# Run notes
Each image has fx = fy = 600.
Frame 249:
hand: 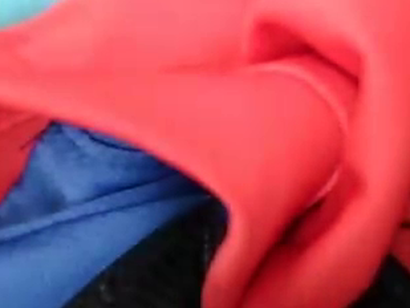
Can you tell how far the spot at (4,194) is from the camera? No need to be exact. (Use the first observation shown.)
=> 124 mm.
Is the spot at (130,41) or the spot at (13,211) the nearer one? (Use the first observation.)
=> The spot at (130,41).
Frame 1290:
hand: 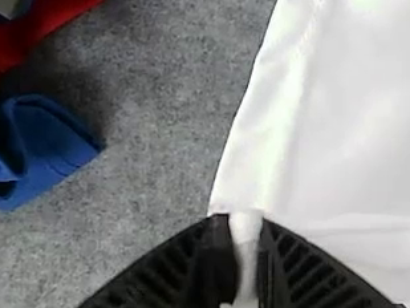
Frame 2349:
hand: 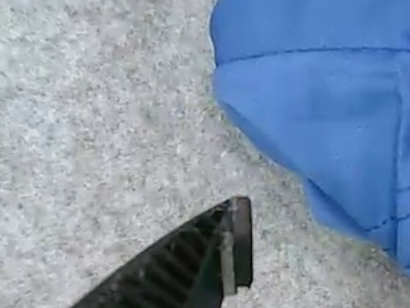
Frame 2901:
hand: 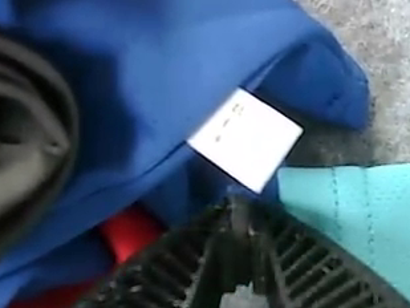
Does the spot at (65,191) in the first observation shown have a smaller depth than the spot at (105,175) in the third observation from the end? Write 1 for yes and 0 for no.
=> 1
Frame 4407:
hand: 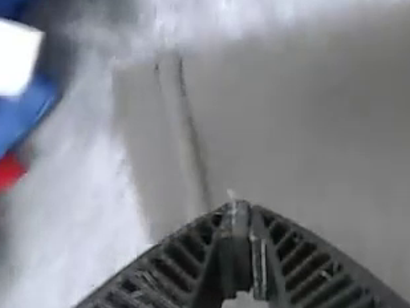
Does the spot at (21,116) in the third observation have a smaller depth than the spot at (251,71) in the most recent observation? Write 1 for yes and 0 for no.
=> 0
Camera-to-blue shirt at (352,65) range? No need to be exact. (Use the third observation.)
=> 137 mm.
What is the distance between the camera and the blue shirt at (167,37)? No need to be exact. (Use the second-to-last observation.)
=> 114 mm.
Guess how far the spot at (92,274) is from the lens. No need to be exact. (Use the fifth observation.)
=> 182 mm.
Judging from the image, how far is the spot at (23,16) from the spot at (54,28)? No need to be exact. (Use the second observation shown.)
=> 12 mm.
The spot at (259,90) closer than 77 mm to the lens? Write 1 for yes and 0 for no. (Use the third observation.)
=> 0
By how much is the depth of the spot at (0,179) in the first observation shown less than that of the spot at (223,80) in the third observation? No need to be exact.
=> 32 mm.
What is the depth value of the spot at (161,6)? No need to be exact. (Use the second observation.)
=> 243 mm.
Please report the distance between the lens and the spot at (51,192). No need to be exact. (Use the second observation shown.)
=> 265 mm.
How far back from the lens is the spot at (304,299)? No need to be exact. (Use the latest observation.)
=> 97 mm.
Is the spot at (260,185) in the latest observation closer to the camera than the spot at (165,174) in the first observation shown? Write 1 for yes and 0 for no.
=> 0
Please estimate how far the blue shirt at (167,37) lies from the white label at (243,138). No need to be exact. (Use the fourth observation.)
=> 24 mm.
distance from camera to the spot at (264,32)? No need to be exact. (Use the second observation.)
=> 237 mm.
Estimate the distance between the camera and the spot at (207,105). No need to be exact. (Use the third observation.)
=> 189 mm.
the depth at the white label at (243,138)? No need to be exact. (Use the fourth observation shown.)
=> 108 mm.
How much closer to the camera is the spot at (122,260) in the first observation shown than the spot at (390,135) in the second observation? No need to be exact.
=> 98 mm.
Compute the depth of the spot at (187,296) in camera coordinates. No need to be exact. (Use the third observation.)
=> 103 mm.
